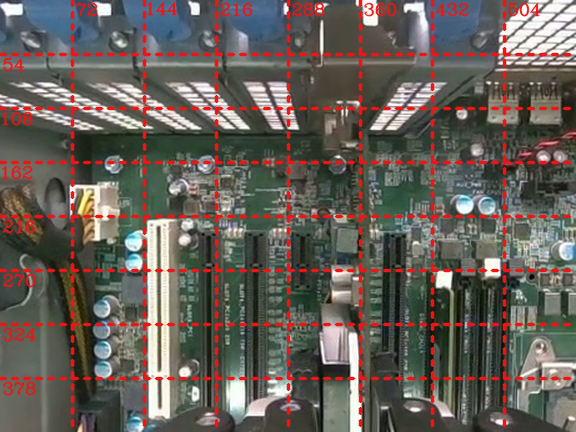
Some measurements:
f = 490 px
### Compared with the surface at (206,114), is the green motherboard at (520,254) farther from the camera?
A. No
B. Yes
B. Yes

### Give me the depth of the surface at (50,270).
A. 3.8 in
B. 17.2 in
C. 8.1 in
C. 8.1 in

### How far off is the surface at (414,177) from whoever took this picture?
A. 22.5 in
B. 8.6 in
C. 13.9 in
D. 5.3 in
B. 8.6 in

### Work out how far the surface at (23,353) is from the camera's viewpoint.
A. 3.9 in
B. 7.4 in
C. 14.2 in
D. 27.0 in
B. 7.4 in

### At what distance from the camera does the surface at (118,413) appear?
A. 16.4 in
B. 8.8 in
B. 8.8 in

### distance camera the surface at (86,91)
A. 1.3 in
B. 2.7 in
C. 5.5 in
C. 5.5 in

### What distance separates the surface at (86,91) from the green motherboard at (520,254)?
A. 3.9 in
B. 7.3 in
B. 7.3 in

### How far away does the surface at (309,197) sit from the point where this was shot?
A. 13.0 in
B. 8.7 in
B. 8.7 in

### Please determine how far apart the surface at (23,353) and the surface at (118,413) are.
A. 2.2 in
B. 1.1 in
A. 2.2 in

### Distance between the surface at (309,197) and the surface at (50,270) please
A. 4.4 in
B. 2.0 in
A. 4.4 in

